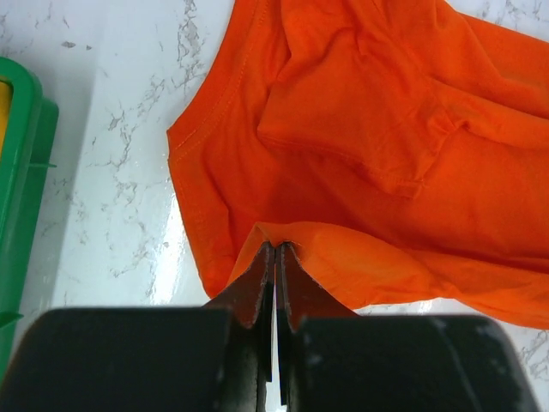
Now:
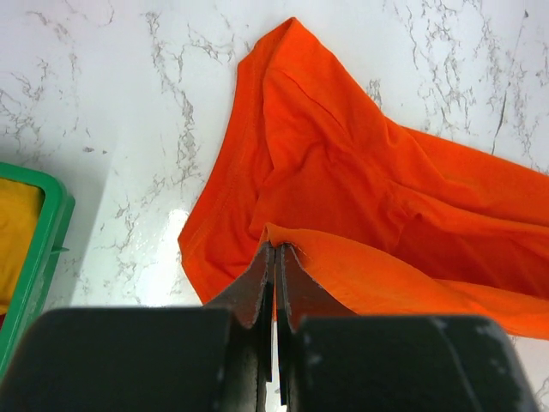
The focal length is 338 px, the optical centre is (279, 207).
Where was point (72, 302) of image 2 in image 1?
[67, 229]
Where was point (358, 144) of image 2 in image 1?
[399, 32]
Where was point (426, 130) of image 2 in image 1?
[484, 15]
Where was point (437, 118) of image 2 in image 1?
[498, 0]
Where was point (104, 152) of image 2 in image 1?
[88, 47]
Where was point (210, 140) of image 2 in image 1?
[217, 31]
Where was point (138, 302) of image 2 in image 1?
[142, 228]
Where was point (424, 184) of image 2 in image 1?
[478, 84]
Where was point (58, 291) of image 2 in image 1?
[50, 216]
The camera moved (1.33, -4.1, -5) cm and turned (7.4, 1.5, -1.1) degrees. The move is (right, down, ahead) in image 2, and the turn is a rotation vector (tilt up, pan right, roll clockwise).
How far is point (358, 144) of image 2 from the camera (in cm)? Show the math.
Same point in image 1: (399, 32)
Lens distortion: small
Without the rotation = (399, 32) rotated by (-7.4, -1.5, 1.1) degrees = (386, 87)
Shift in y = 87 − 144 = -57 px
Pixels from centre = 87 − 207 = -120 px
Depth = (focal length × move down − pixels from centre × move ahead) ÷ shift = (338 × (-4.1) − (-120) × (-5)) ÷ (-57) = (-1385.8 − 600) ÷ (-57) = -1985.8 ÷ (-57) = 34.8 cm
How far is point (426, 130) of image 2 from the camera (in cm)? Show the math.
Same point in image 1: (484, 15)
Lens distortion: small
Without the rotation = (484, 15) rotated by (-7.4, -1.5, 1.1) degrees = (463, 75)
Shift in y = 75 − 130 = -55 px
Pixels from centre = 75 − 207 = -132 px
Depth = (focal length × move down − pixels from centre × move ahead) ÷ shift = (338 × (-4.1) − (-132) × (-5)) ÷ (-55) = (-1385.8 − 660) ÷ (-55) = -2045.8 ÷ (-55) = 37.2 cm
